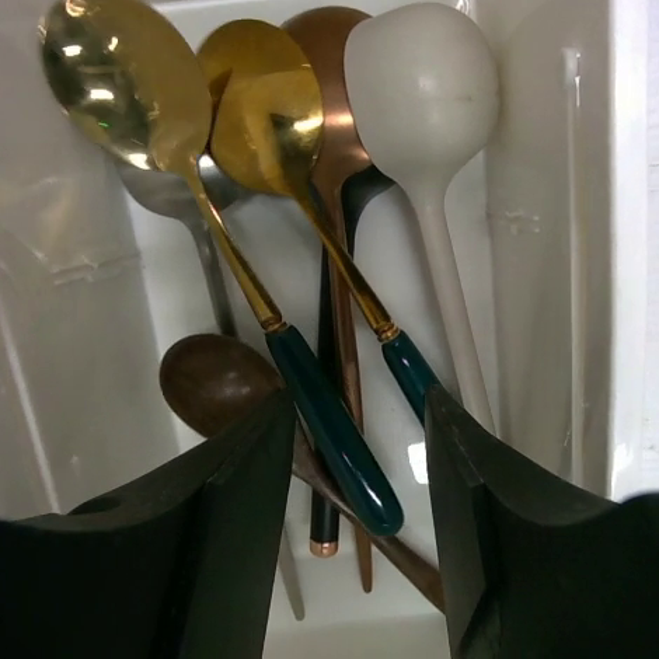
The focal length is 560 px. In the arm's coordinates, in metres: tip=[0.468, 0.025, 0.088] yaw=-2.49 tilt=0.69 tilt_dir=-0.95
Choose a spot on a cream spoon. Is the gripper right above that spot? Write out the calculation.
Cream spoon: at (421, 83)
Going straight down, the gripper lands at: (360, 362)
Error right in the picture ≈ 0.017 m
Error up in the picture ≈ 0.082 m
Picture right, in the arm's axes = (cos(yaw), sin(yaw)) = (cos(-2.49), sin(-2.49)) = (-0.795, -0.606)
Picture up, in the arm's axes = (-sin(yaw), cos(yaw)) = (0.606, -0.795)
Move = error right * picture right + error up * picture up = 0.017 * (-0.795, -0.606) + 0.082 * (0.606, -0.795) = (0.036, -0.075) m
New position = tip + move = (0.468, 0.025) + (0.036, -0.075) = (0.504, -0.050) m
Length of the move = sqrt(0.036^2 + (-0.075)^2) = 0.083 m
Lined up (within 0.02 m)? 0.083 >= 0.02, so no
